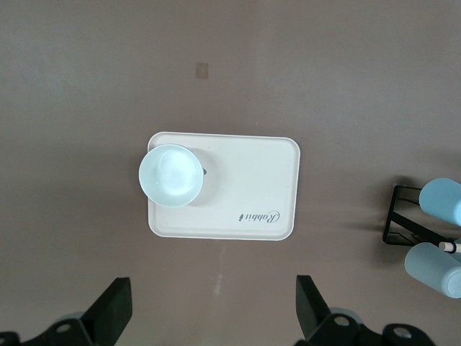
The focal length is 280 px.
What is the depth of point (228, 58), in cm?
53.4
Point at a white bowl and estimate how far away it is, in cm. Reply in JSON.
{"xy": [171, 175], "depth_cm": 55.6}
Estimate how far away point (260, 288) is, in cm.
62.8
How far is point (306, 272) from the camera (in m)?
0.624
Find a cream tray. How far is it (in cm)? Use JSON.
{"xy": [245, 187], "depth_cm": 58.2}
